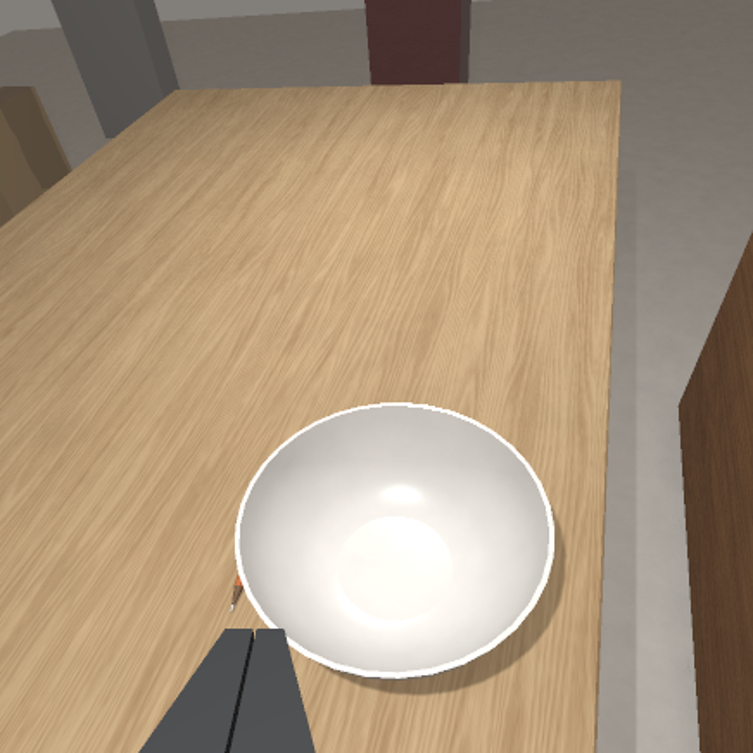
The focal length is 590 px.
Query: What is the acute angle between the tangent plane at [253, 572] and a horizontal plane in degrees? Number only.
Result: 70
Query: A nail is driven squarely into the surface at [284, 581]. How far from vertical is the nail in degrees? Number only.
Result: 49
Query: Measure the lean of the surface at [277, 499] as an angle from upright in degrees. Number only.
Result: 28
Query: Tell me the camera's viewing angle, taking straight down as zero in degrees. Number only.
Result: 47
